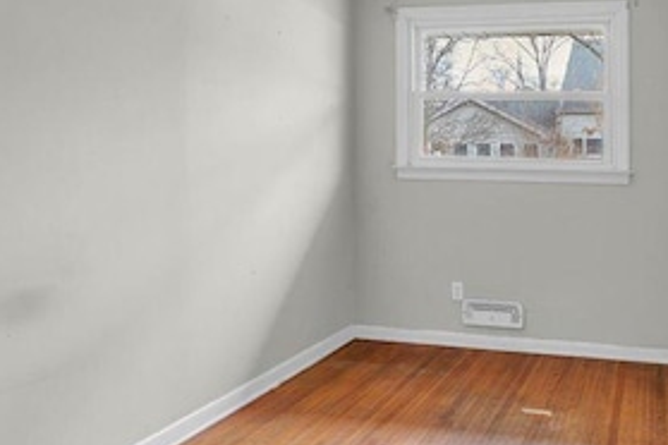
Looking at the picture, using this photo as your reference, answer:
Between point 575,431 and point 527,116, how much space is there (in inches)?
73.2

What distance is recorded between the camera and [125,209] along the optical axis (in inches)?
105

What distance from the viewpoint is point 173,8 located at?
277 cm

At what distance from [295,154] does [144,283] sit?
1145 mm

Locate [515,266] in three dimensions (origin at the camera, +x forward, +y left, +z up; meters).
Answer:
(3.77, -1.10, -0.27)

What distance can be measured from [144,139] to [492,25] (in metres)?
2.10

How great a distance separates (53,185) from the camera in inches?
94.0

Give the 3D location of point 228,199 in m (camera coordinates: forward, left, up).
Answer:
(3.16, 0.43, 0.12)

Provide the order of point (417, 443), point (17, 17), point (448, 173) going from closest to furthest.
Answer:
point (17, 17), point (417, 443), point (448, 173)

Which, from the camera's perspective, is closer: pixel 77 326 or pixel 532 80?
pixel 77 326

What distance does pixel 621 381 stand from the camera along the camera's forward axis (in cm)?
320

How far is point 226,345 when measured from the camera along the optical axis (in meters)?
3.21

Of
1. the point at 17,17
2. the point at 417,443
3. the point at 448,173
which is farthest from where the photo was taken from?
the point at 448,173

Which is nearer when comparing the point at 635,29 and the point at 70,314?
the point at 70,314

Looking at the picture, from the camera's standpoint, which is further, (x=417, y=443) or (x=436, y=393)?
(x=436, y=393)

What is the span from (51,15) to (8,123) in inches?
15.0

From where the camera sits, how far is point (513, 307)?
3768 millimetres

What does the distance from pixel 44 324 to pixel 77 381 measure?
0.84 feet

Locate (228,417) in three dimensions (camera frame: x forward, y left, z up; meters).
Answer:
(3.18, 0.41, -0.85)

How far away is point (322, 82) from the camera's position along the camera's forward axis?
12.5 feet

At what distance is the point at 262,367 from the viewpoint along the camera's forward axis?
3459mm

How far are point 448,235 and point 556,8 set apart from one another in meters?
1.52

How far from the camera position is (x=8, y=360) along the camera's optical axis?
2305 mm
